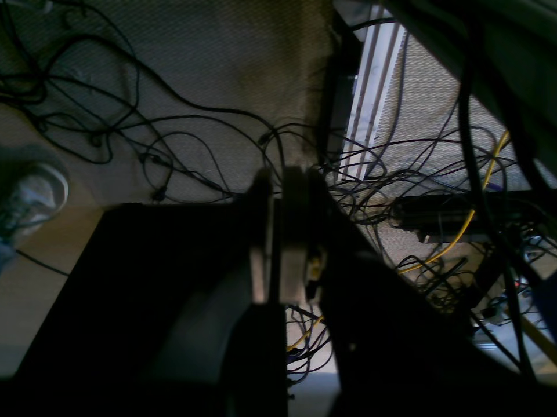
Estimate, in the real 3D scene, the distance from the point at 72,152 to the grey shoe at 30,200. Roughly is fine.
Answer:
~16 cm
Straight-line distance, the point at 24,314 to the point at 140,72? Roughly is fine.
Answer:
~110 cm
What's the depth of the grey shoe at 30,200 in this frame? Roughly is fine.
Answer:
~77 cm
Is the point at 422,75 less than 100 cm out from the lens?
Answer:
yes
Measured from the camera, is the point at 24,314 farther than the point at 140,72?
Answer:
yes
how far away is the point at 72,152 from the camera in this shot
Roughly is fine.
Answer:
~76 cm
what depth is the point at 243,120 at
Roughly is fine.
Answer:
~69 cm
